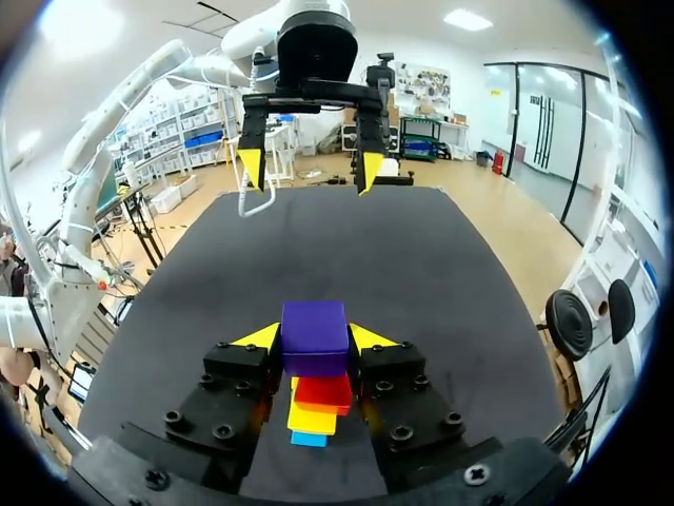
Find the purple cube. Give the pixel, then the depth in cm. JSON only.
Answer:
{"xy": [314, 335], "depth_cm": 8.8}

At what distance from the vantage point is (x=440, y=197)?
534mm

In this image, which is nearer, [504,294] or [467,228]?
[504,294]

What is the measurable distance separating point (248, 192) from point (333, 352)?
2.035 feet

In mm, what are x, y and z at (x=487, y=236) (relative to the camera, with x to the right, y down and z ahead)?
(1507, -79, 1633)

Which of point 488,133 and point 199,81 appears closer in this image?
point 199,81

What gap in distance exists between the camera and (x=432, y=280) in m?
0.311

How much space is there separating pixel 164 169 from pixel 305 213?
5.329 meters

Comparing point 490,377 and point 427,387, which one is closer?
point 427,387

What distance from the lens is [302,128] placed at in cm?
363.4

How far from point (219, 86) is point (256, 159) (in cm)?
39.8

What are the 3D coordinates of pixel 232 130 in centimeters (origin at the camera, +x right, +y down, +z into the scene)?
(-174.8, -223.4, 366.0)

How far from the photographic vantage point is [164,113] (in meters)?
3.239

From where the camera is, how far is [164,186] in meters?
2.873

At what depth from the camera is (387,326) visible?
0.846 feet

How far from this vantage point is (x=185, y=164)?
374.3 cm

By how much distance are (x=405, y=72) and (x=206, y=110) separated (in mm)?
3863

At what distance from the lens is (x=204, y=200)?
2552 millimetres
